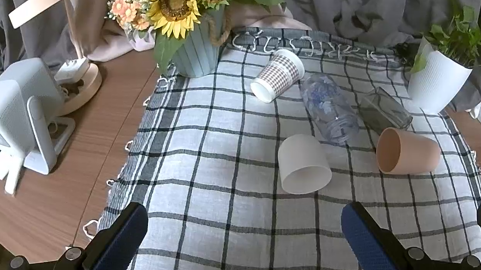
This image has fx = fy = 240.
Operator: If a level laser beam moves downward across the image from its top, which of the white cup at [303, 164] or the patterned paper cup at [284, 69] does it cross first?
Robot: the patterned paper cup
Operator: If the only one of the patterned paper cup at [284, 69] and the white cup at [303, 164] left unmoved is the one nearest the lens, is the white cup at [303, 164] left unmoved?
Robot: yes
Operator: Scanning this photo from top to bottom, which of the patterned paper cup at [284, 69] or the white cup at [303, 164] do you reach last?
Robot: the white cup
